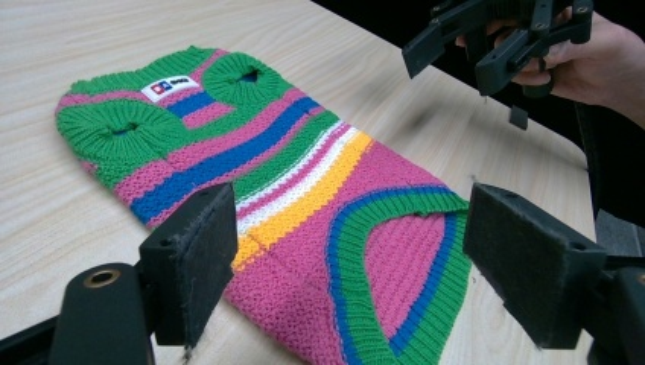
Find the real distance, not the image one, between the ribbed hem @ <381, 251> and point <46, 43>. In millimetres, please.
roughly 281 millimetres

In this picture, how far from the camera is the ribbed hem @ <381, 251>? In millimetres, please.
roughly 193 millimetres

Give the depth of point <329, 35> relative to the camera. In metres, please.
roughly 0.389 metres

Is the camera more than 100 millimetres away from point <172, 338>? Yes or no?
no

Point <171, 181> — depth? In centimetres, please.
roughly 17.8 centimetres

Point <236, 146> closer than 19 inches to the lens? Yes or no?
yes

